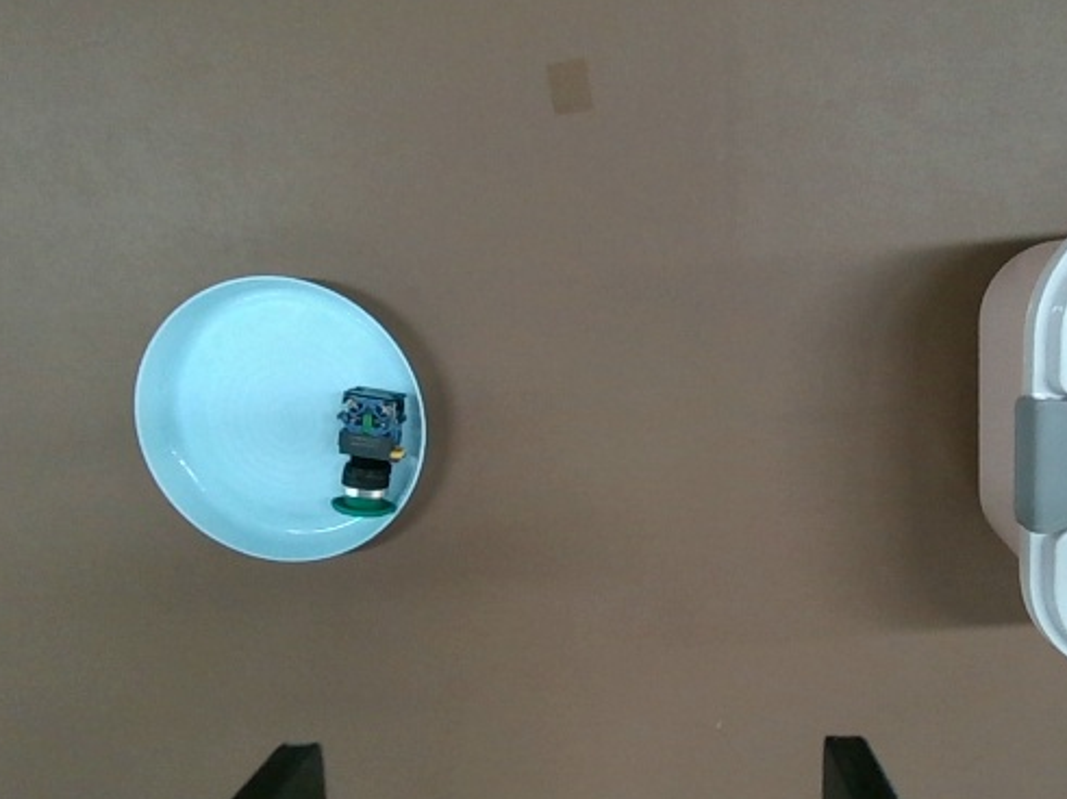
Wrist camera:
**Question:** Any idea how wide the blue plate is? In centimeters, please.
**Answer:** about 18.3 cm

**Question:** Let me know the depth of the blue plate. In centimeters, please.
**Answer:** about 53.8 cm

